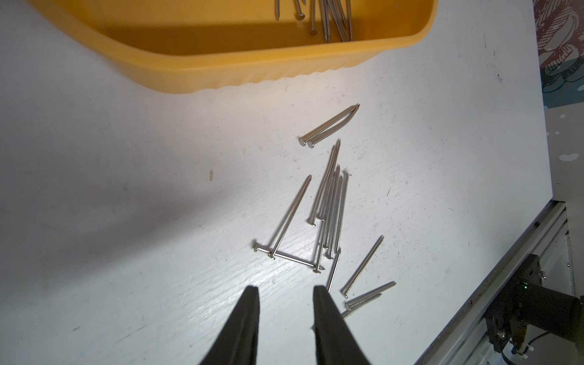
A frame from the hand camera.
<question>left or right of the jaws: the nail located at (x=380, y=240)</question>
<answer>right</answer>
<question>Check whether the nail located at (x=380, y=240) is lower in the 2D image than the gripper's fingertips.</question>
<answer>no</answer>
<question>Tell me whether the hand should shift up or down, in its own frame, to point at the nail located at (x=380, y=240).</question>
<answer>down</answer>
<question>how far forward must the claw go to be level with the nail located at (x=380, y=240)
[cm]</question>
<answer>~11.0 centimetres</answer>
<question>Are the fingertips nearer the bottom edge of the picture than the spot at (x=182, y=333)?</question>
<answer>no</answer>
